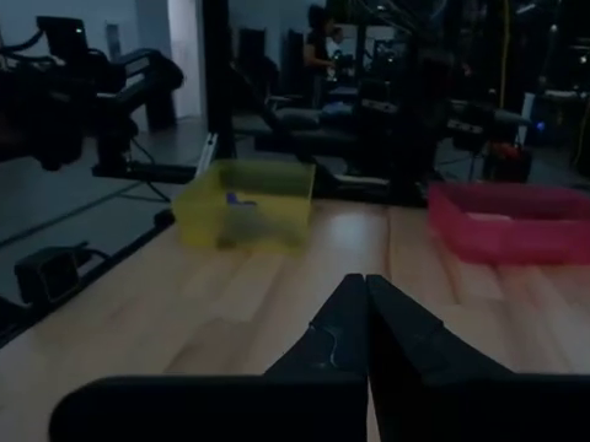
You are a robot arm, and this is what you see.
Operator: What's the z-distance of the point at 28,242 from the camera? Roughly is fine.
Robot: 96 in
Operator: Tell me the distance from the viewpoint to the point at 172,167. Roughly is fine.
Robot: 35 in
Operator: does the camera sit more than 10 in from the point at 523,343
True or false?
Robot: True
Operator: Seen from the camera, which is farther off, the point at 180,356 or the point at 236,154?
Robot: The point at 236,154
Operator: How far is the point at 355,339 from where the picture was taken? Roughly is fine.
Robot: 3 in
Operator: What's the distance between the point at 236,154 and the point at 355,339? Roughly is fine.
Robot: 31 in
Operator: Depth to the point at 360,337, please. Roughly is fine.
Robot: 3 in
